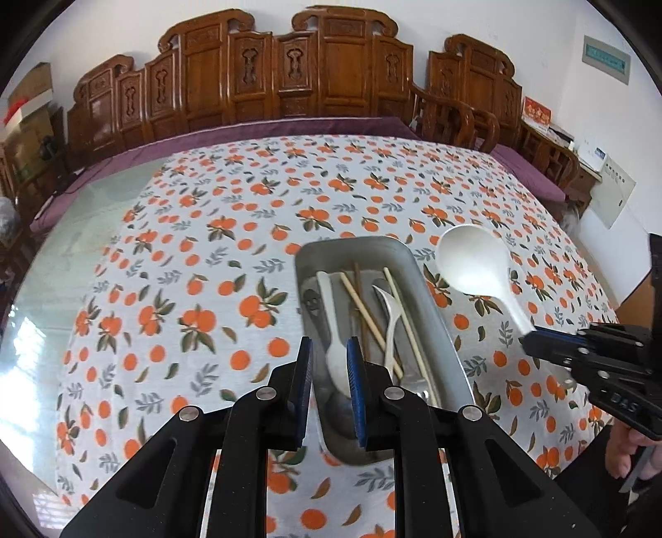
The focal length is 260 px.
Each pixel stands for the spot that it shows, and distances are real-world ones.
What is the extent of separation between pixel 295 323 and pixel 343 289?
68 millimetres

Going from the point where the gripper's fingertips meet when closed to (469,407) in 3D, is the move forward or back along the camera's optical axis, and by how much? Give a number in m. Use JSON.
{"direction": "back", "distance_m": 0.064}

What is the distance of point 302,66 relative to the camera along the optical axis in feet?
2.94

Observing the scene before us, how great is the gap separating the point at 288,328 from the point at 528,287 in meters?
0.36

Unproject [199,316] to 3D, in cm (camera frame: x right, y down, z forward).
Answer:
(-14.8, 3.9, 25.9)

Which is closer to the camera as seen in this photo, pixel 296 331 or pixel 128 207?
pixel 296 331

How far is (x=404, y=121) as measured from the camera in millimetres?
1088

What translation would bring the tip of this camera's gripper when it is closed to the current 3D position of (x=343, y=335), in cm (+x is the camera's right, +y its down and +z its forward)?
(1.3, 1.9, 12.3)

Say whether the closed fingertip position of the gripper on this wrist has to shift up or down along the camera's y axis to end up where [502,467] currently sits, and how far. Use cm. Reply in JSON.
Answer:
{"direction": "down", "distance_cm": 1.8}

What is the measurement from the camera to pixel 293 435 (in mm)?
66

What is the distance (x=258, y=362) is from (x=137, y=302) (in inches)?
7.58

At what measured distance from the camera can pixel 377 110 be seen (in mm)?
1066

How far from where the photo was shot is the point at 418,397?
0.07 metres

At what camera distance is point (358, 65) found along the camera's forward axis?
2.992 feet

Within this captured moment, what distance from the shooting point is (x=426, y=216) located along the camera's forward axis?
391 millimetres

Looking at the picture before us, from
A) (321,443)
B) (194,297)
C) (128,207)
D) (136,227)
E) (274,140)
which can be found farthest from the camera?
(274,140)

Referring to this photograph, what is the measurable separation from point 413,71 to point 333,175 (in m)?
1.16

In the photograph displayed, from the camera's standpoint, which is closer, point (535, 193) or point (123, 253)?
point (123, 253)

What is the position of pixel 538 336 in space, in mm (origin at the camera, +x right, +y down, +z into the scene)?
(145, 38, 131)

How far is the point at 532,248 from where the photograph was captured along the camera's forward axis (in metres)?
0.37

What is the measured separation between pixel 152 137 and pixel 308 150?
43.93 inches

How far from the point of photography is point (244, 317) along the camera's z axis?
26.3 centimetres

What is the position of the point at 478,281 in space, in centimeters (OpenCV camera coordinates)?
(11.6, 0.0, 17.6)

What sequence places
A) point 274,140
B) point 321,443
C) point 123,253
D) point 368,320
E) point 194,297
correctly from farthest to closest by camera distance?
1. point 274,140
2. point 123,253
3. point 194,297
4. point 368,320
5. point 321,443

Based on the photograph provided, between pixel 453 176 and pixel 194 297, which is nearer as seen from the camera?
pixel 194 297

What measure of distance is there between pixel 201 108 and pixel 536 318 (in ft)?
4.85

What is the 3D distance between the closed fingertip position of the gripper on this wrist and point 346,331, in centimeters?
12.9
